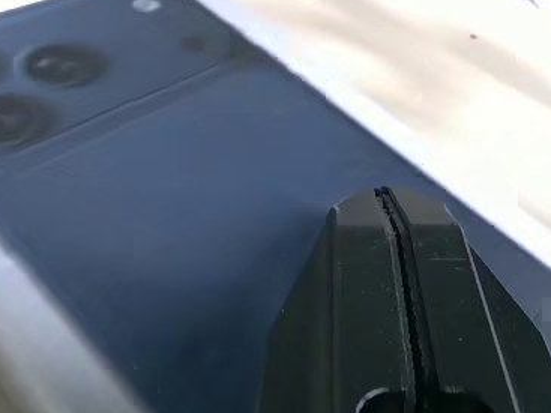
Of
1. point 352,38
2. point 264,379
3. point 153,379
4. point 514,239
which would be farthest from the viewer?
point 352,38

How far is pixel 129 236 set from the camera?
0.107 meters

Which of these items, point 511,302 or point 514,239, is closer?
point 511,302

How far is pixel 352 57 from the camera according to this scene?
28.5 cm

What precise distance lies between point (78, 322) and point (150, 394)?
17mm

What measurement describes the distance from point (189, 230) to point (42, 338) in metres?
0.030

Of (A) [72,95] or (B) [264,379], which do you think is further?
(A) [72,95]

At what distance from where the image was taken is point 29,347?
0.093 m

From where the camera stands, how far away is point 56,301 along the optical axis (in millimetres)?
97

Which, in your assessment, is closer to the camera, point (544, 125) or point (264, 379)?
point (264, 379)

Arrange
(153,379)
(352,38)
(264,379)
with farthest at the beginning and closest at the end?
(352,38), (153,379), (264,379)

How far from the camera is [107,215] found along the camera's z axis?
0.110 m

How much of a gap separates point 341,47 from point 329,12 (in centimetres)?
4.3

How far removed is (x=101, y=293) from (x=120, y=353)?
0.011m

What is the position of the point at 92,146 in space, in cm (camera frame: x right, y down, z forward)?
(-3.7, -1.2, 12.1)

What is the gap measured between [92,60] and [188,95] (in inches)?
1.10

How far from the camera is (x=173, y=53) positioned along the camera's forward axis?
0.149 m

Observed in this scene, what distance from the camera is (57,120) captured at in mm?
126

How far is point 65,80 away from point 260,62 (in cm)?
4.9

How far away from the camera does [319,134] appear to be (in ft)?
0.452

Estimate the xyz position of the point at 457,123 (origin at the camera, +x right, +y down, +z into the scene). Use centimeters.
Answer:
(8.6, -3.9, 26.9)

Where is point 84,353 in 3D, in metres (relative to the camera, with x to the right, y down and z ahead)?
(-0.028, 0.022, 0.092)

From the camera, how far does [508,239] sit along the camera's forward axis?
12.7 centimetres
